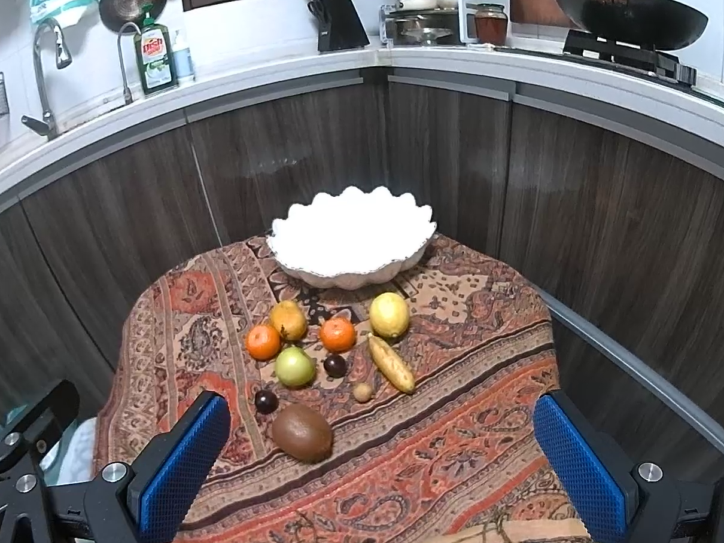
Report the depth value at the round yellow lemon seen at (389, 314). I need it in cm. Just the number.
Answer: 47
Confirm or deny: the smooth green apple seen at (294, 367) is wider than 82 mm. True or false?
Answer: False
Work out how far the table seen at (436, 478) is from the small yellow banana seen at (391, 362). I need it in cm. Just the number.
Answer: 15
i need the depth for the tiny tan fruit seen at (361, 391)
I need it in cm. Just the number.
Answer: 41
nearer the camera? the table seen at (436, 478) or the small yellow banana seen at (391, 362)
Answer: table
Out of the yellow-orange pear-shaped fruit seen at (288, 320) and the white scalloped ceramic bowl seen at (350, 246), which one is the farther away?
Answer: white scalloped ceramic bowl
